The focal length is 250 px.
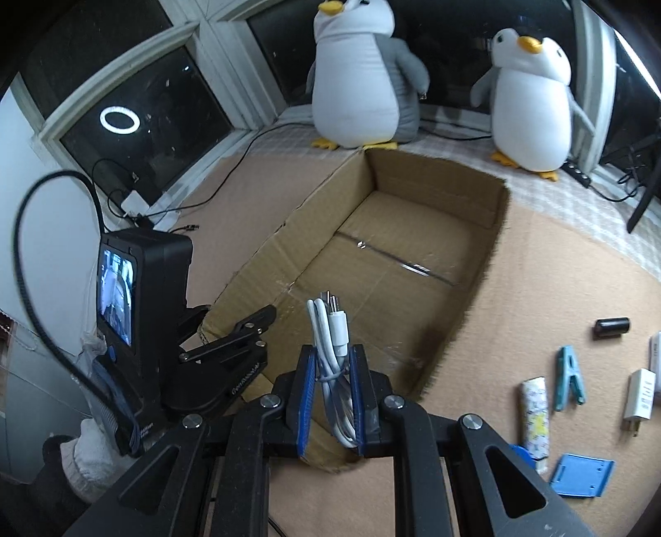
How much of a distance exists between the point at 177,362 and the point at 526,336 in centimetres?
26.4

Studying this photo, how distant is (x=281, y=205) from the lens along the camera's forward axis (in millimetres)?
347

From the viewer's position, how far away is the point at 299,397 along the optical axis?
0.081m

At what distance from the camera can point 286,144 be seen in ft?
1.507

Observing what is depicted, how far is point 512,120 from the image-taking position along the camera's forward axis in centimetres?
20.8

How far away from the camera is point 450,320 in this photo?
195 millimetres

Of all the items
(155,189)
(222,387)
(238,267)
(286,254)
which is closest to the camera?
(222,387)

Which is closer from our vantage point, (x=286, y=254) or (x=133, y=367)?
(x=133, y=367)

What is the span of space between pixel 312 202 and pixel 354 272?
3.15 inches

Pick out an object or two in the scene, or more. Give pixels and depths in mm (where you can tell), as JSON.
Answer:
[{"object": "cardboard box", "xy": [397, 256], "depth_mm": 241}, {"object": "bundled white cable", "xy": [337, 359]}]

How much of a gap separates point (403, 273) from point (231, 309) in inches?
6.32

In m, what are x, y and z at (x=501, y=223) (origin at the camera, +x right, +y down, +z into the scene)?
(0.137, -0.051, 0.169)

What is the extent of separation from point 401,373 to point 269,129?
0.620 meters

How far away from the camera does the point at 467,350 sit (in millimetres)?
184

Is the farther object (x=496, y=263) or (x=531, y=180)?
(x=531, y=180)

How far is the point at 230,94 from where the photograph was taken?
465mm

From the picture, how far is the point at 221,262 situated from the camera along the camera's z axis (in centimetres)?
32.5

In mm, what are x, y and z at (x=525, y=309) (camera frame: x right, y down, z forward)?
(174, 21, 181)
